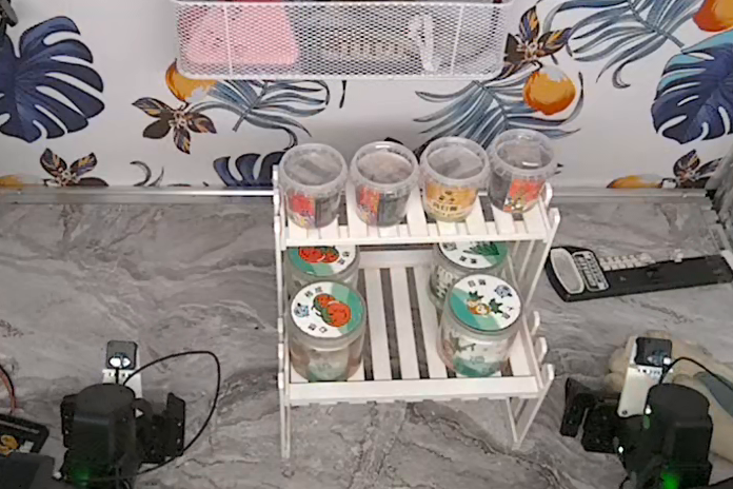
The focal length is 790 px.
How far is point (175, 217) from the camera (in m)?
1.22
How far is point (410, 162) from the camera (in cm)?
80.0
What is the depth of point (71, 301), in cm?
111.5
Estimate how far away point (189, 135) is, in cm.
120.7
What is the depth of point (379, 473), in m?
0.95
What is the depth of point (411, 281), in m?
0.97
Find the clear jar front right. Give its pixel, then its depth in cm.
(455, 171), 79.5 cm
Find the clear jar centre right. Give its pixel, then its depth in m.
(523, 163), 0.798 m
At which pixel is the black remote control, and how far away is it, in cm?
(572, 272), 114.0 cm
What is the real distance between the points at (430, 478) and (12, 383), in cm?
54.9
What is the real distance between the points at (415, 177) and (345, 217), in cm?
9.1
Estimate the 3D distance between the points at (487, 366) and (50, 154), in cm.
76.6
